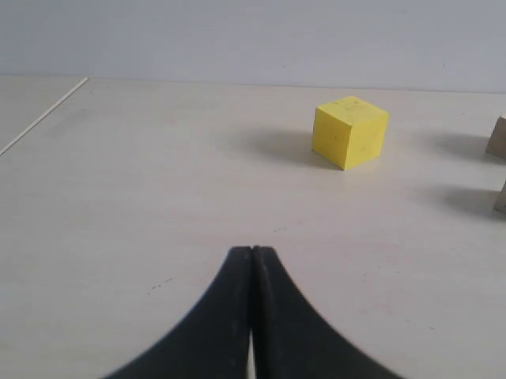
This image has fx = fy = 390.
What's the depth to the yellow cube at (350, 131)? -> It's 426 mm away.
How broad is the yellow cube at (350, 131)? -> About 86 mm across.
